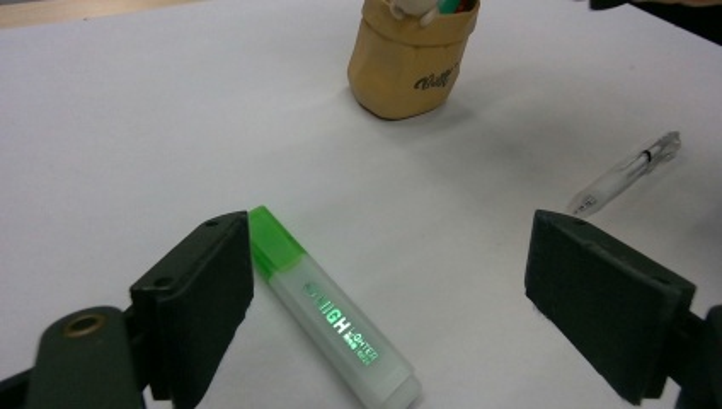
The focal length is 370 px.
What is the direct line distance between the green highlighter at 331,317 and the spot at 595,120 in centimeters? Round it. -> 29
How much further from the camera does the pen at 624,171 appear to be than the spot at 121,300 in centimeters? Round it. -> 9
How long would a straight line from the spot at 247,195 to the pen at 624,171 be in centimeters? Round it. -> 26
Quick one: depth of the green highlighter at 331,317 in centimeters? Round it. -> 16
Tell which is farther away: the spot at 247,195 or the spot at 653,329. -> spot at 247,195
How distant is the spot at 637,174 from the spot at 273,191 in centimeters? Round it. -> 26
